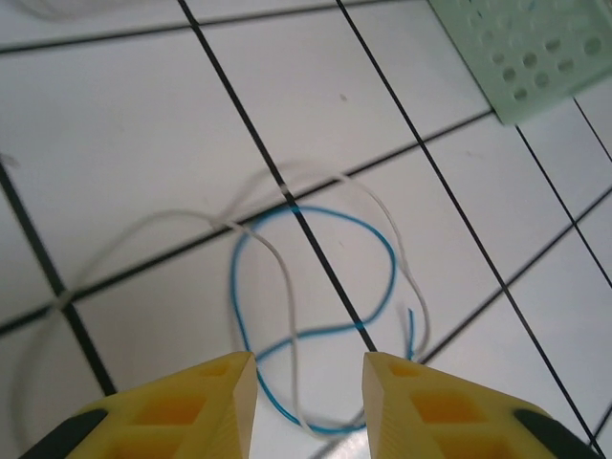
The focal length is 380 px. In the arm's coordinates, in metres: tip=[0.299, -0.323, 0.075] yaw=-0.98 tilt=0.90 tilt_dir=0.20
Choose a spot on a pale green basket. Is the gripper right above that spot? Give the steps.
Pale green basket: at (532, 52)
Spot straight below the gripper: (237, 369)
Offset right in the picture ≈ 0.160 m
Offset up in the picture ≈ 0.184 m
Picture right, in the arm's axes = (cos(yaw), sin(yaw)) = (cos(-0.98), sin(-0.98)) = (0.557, -0.830)
Picture up, in the arm's axes = (-sin(yaw), cos(yaw)) = (0.830, 0.557)
Move = offset right * picture right + offset up * picture up = 0.160 * (0.557, -0.830) + 0.184 * (0.830, 0.557) = (0.242, -0.030) m
Goal = tip + move = (0.299, -0.323) + (0.242, -0.030) = (0.541, -0.353) m
Length of the move = sqrt(0.242^2 + (-0.030)^2) = 0.244 m
Lined up (within 0.02 m)? 0.244 >= 0.02, so no
